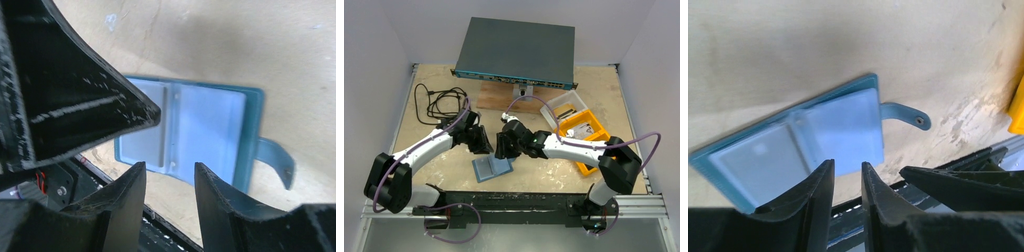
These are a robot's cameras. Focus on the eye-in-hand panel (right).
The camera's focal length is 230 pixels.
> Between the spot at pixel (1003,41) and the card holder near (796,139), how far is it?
Approx. 11.3 in.
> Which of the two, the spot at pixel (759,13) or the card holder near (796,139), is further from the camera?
The card holder near (796,139).
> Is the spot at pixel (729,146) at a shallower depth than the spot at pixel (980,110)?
Yes.
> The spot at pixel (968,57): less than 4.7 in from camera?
No.
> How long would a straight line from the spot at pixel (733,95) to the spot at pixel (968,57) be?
Approx. 10.0 in.
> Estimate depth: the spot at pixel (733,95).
Approx. 6.0 in.
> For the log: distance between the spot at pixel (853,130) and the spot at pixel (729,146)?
Approx. 4.0 in.
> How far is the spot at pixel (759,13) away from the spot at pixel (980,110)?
Approx. 13.7 in.
